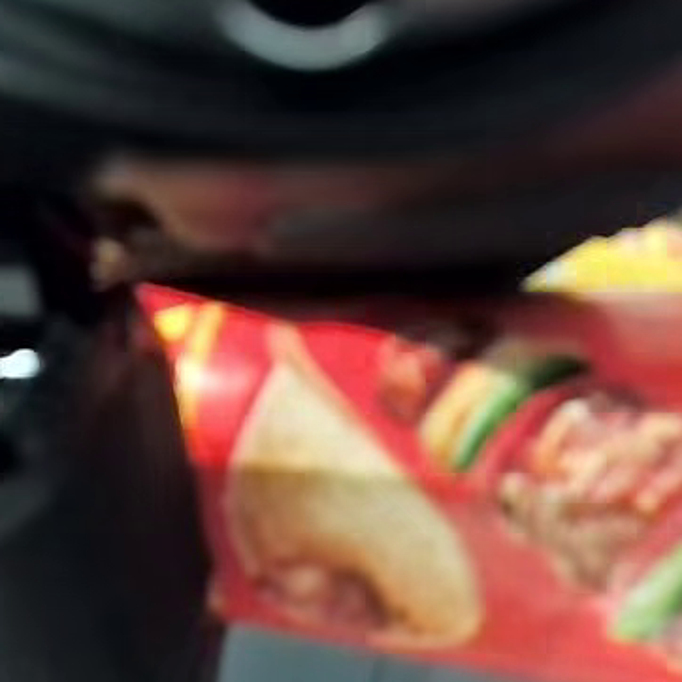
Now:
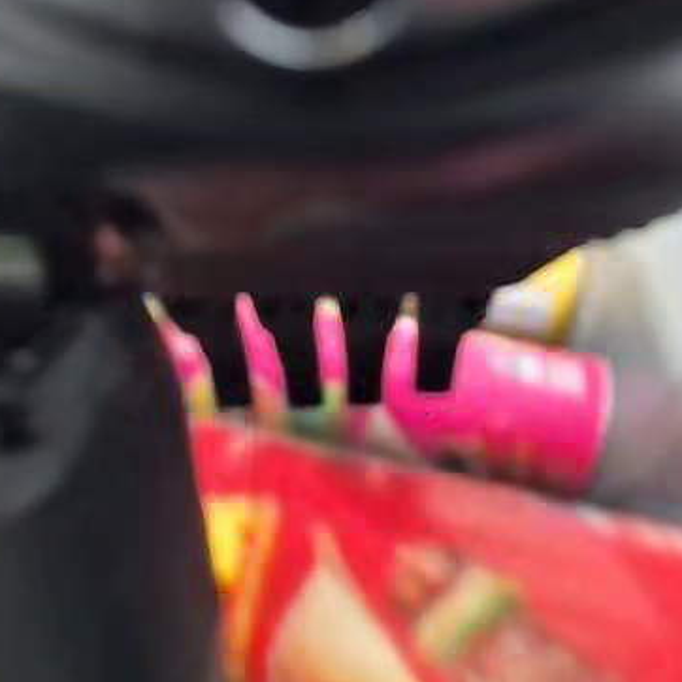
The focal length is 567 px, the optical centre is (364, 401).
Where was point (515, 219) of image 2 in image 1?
on the gripper
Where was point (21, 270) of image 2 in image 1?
moved
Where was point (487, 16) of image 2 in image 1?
on the gripper
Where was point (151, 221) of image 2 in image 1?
on the gripper
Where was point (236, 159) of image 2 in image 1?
on the gripper
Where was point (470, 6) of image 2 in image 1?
on the gripper
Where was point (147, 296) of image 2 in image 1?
on the gripper
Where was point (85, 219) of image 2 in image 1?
on the gripper
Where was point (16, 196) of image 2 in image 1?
on the gripper
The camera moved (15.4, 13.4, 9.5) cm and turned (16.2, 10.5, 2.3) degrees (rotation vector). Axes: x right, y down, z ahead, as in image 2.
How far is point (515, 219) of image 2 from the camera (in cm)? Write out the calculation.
In image 1: it moves with the camera, so can't triangulate
Depth ≈ 5.4 cm
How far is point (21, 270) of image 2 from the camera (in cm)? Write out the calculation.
In image 1: it moved, so can't triangulate
Depth ≈ 5.4 cm
